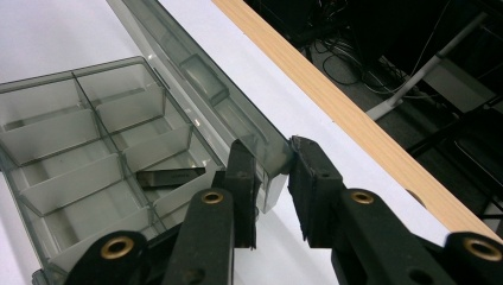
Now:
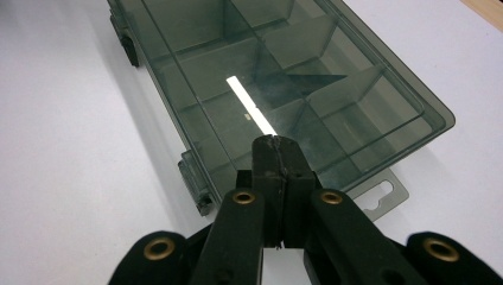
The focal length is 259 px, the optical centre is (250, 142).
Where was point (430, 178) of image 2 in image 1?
[268, 245]
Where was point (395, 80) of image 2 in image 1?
hidden
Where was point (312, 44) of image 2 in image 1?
[176, 143]
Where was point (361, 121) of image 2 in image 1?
hidden
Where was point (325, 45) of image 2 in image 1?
[190, 141]
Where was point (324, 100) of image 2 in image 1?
[175, 198]
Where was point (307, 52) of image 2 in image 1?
[174, 148]
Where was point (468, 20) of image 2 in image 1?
[308, 108]
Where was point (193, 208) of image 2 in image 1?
out of view
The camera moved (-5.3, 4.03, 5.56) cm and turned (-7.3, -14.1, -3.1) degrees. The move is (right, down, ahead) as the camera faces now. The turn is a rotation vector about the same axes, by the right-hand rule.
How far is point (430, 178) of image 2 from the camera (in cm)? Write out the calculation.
Same point in image 1: (268, 245)
Lens distortion: small
Without the rotation = (268, 245) rotated by (7.3, 14.1, 3.1) degrees = (327, 215)
Disparity in x = 327 - 430 = -103 px
Pixels from centre = 327 - 250 = 77 px
Depth = (focal length * move right - pixels from centre * move ahead) / disparity = (259 * (-5.3) - 77 * 5.56) / (-103) = (-1372.7 - 428.12) / (-103) = -1800.82 / (-103) = 17.5 cm
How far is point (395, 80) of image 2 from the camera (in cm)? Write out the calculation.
Same point in image 1: hidden, so can't triangulate
Depth by eye ~ 15.7 cm
